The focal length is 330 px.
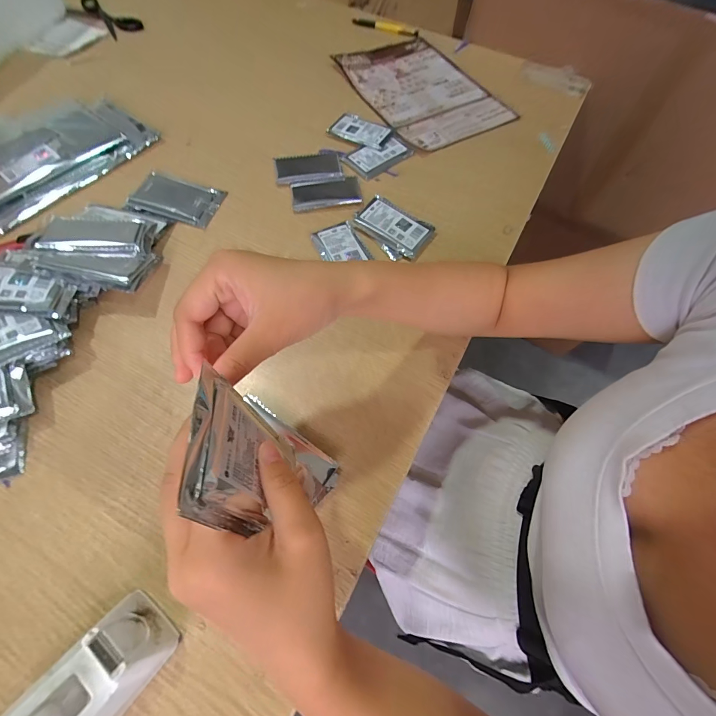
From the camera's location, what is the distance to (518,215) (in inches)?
18.50

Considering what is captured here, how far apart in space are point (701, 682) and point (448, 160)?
578 millimetres

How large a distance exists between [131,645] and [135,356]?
25.3 centimetres

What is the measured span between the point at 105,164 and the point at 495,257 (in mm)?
575

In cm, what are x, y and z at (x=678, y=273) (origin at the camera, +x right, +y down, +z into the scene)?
(19.4, -5.1, 20.1)

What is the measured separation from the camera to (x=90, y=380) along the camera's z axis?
1.139 ft

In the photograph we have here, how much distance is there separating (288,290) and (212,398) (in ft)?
0.244

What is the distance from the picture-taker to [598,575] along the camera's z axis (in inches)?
7.54

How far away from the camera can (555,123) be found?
0.555 meters

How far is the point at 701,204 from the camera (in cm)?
68.3

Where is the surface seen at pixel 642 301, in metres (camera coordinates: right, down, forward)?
(0.187, -0.037, 0.219)

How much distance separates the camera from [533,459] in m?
0.376

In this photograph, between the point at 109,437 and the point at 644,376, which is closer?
the point at 644,376

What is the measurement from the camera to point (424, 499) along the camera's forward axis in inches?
16.89

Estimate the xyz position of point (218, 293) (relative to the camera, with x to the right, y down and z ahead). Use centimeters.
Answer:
(-7.8, -3.6, 18.5)

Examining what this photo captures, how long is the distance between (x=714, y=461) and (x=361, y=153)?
520 millimetres

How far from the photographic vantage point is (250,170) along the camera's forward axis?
499 mm

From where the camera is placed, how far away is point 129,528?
292 mm

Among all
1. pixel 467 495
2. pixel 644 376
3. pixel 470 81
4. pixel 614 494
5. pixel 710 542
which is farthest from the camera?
pixel 470 81

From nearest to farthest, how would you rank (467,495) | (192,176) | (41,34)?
1. (467,495)
2. (192,176)
3. (41,34)

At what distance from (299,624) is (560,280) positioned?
29.5 cm

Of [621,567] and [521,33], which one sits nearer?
[621,567]
